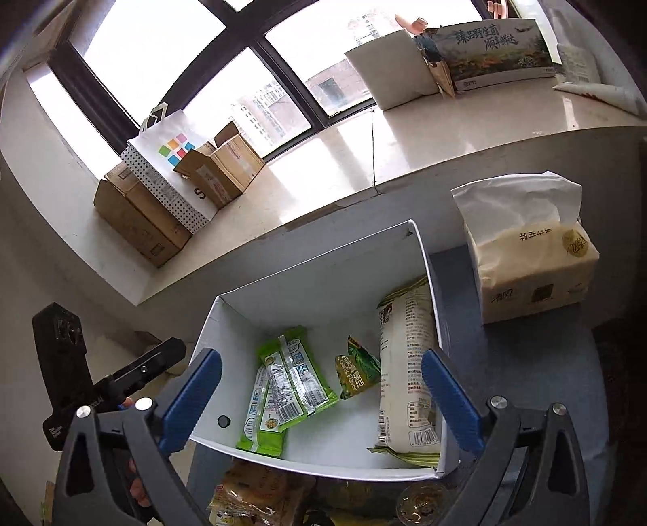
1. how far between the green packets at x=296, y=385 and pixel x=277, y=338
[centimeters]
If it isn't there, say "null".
9.4 cm
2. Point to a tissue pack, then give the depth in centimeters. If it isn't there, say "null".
x=529, y=258, 15.7 cm
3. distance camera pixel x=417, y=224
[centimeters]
29.7 cm
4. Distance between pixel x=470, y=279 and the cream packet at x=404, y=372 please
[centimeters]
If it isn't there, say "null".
15.6 cm
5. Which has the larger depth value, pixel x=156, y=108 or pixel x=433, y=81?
Pixel x=156, y=108
